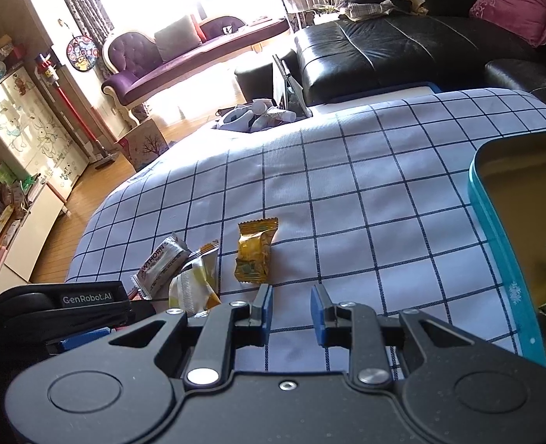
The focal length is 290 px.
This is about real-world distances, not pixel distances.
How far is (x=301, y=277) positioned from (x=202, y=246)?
99mm

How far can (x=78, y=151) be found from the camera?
2.21 m

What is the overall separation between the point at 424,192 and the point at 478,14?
1675 mm

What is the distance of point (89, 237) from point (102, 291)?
24.8cm

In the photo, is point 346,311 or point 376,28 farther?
point 376,28

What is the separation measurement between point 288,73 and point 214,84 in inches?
82.83

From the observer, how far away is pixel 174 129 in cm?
225.1

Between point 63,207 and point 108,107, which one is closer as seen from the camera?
point 63,207

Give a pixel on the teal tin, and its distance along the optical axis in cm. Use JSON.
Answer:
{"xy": [493, 234], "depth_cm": 14.9}

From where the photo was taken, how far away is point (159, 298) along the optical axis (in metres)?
0.24

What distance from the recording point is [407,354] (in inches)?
2.75

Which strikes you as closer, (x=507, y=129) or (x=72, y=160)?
(x=507, y=129)

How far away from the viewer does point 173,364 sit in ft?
0.23

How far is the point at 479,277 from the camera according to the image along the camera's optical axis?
0.16 meters

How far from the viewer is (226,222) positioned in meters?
0.26

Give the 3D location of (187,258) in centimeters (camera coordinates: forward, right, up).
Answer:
(25.2, -7.7, -3.3)

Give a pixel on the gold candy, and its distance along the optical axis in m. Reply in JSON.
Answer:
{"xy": [254, 256], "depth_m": 0.211}

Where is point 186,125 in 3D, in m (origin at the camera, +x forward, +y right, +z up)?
(2.167, -0.694, 0.762)

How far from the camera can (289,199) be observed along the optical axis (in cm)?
25.0

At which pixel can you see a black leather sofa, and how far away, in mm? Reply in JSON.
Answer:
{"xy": [404, 48], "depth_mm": 901}
